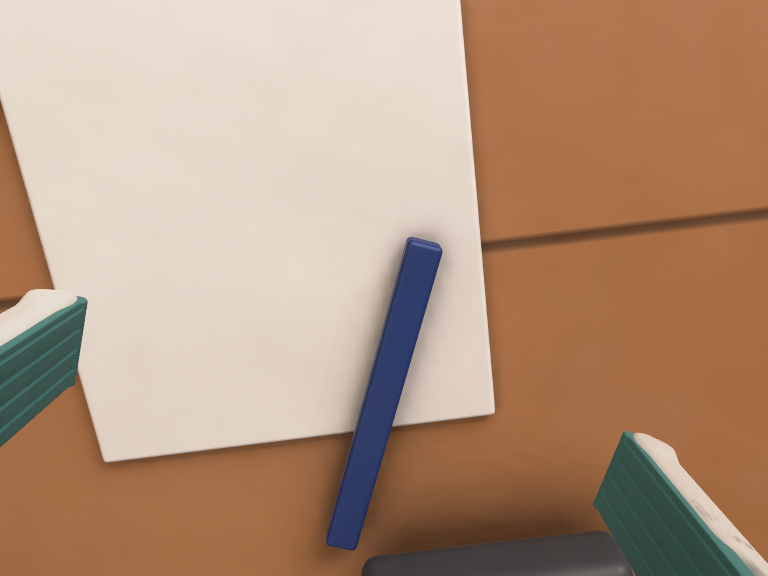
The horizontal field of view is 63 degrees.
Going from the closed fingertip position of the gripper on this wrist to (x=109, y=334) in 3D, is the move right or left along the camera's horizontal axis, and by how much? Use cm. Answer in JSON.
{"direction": "left", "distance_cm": 10.3}

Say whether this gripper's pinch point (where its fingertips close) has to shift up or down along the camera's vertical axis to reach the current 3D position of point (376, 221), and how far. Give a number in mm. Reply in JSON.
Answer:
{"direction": "up", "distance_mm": 57}

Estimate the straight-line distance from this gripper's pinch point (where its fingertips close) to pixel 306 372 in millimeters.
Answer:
95

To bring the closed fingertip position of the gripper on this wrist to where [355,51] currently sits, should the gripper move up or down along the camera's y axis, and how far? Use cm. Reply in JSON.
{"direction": "up", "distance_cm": 11.6}

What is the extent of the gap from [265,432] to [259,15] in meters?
0.164

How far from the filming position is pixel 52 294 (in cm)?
15.1

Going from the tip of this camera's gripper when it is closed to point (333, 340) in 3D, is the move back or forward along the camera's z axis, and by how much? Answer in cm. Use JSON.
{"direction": "forward", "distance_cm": 8.8}

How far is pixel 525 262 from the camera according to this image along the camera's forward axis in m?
0.254

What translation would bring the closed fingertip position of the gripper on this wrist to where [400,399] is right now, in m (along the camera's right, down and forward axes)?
(0.015, 0.015, 0.096)

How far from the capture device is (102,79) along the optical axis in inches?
8.96

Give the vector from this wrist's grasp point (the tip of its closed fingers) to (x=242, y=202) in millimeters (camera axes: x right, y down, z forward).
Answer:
(-46, -64, 72)

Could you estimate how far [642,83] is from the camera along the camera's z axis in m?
0.236

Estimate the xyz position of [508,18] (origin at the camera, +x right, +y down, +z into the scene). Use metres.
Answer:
(0.045, -0.098, 0.229)

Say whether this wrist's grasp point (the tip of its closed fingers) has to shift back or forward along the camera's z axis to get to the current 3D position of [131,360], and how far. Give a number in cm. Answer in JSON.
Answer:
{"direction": "forward", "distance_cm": 8.9}

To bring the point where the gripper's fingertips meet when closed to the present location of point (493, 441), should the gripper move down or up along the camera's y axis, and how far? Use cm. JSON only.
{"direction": "down", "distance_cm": 3.6}

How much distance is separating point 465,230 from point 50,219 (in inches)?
6.27

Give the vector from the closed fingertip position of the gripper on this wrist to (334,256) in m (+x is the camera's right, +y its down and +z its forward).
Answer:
(-0.012, -0.044, 0.078)

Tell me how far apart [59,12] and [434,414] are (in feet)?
0.680

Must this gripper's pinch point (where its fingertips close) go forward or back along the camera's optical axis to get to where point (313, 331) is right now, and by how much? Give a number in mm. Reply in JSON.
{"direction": "forward", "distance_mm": 87}

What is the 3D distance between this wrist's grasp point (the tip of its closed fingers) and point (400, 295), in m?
0.080
